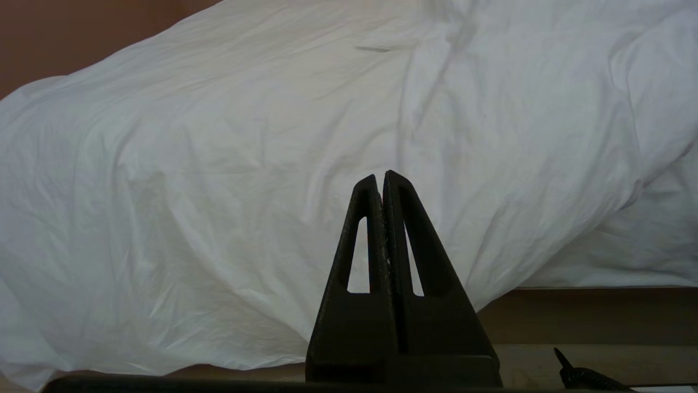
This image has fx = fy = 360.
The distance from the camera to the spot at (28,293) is 567 mm.
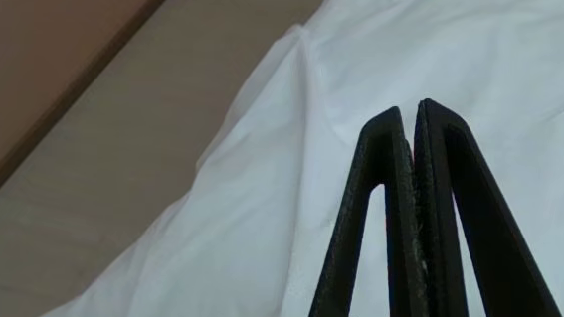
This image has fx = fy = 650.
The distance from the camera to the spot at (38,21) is 1440 mm.
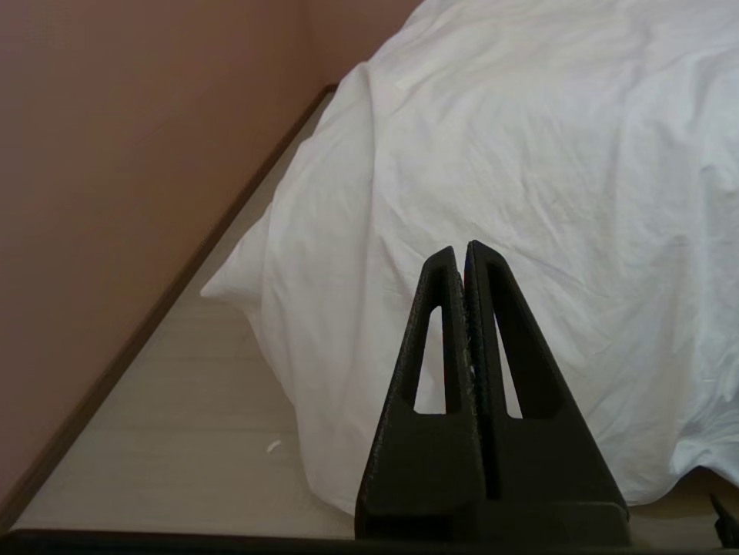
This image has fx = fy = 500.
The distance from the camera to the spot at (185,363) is 1219 mm.
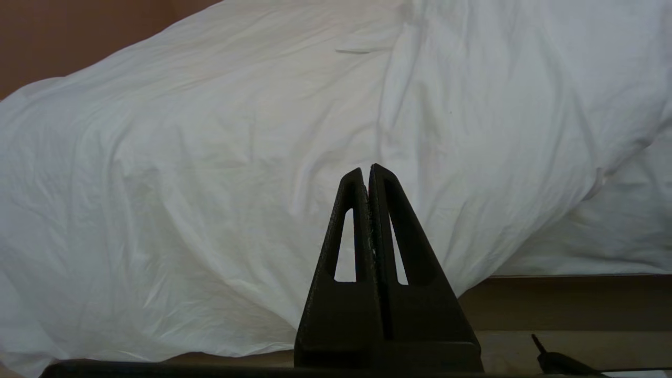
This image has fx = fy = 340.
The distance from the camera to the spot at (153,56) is 791 mm.
